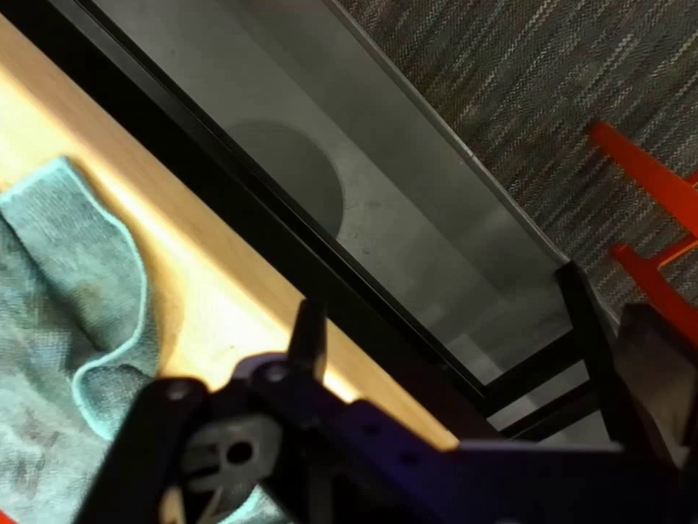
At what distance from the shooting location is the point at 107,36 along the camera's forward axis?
0.38 meters

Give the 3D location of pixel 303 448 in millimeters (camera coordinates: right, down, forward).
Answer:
(-8, 33, 96)

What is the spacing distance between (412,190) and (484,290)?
290 mm

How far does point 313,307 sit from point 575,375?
3.259 feet

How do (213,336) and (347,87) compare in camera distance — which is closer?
(213,336)

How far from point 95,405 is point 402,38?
3.279 ft

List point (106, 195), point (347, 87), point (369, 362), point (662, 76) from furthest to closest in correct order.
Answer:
point (347, 87) → point (662, 76) → point (369, 362) → point (106, 195)

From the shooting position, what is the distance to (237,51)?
3.850 feet

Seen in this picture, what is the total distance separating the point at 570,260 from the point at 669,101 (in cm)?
36.7

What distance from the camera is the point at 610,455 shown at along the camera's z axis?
3.59 inches

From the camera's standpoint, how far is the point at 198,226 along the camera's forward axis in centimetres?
27.2

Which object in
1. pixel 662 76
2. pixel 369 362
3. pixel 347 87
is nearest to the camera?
pixel 369 362

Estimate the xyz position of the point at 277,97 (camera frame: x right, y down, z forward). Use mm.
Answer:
(-158, -366, 1193)

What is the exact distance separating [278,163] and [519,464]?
3.932ft

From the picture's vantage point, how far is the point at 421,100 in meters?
1.12

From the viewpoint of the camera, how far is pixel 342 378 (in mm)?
272

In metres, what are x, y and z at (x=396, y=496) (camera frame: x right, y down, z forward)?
(0.007, 0.034, 0.076)

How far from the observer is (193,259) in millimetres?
259

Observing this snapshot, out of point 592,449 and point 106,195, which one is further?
point 106,195

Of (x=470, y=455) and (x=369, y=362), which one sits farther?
(x=369, y=362)

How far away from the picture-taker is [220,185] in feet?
1.17

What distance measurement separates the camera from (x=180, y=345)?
279 millimetres

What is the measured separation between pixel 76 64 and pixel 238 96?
91.3 cm
